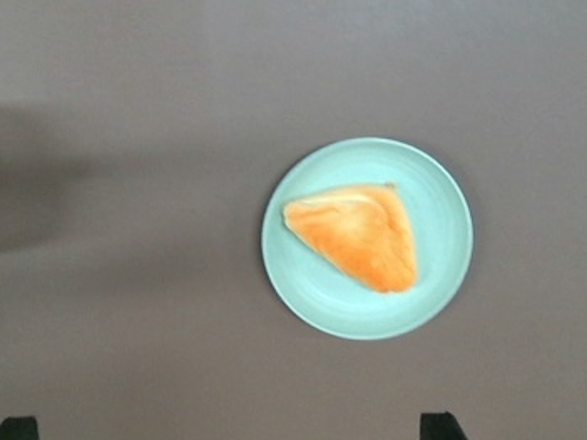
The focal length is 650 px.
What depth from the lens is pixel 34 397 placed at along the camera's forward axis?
2.216 ft

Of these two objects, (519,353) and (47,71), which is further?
(519,353)

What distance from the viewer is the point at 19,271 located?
25.24 inches

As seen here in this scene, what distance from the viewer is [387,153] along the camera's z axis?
61.1 centimetres

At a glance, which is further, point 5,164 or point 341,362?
point 341,362

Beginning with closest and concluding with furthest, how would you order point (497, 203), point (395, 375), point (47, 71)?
1. point (47, 71)
2. point (497, 203)
3. point (395, 375)

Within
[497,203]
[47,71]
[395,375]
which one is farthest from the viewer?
[395,375]

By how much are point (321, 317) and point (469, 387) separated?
17.7 centimetres

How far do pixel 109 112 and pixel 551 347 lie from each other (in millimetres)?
500

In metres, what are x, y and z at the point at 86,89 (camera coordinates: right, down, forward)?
(-0.196, -0.124, 0.598)

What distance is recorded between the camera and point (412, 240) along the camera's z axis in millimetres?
624

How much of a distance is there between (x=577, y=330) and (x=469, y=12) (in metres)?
0.338

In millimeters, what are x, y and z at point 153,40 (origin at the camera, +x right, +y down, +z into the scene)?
(-131, -167, 588)

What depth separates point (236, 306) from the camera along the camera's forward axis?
0.654 meters

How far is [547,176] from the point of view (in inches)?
24.68

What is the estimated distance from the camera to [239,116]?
607mm

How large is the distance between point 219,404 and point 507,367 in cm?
30.0

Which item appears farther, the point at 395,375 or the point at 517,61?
the point at 395,375

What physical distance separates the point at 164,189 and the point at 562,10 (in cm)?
40.9

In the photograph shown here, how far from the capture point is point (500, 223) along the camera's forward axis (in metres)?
0.637

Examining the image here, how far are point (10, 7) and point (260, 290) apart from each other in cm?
35.8

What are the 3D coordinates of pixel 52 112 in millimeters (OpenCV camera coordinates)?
(-230, -102, 602)

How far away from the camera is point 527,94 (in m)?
0.607
